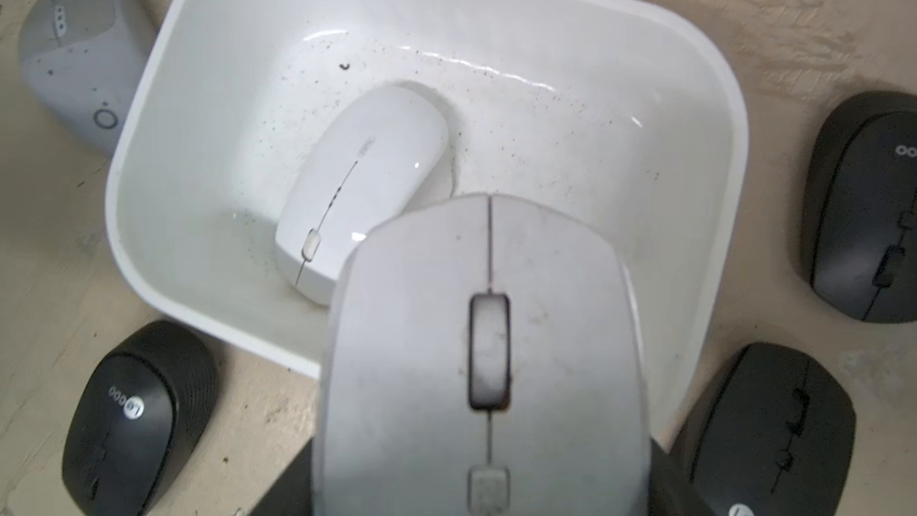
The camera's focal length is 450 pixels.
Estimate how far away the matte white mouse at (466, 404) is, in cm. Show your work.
Actual size ~ 5.3 cm
Endpoints: (319, 405), (645, 403)
Size in pixels = sqrt((645 - 319)**2 + (405 - 403)**2) = 326 px
Depth = focal length * actual size / size in pixels = 450 * 5.3 / 326 = 7.3 cm
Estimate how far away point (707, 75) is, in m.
0.17
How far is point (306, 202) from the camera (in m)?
0.22
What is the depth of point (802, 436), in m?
0.19
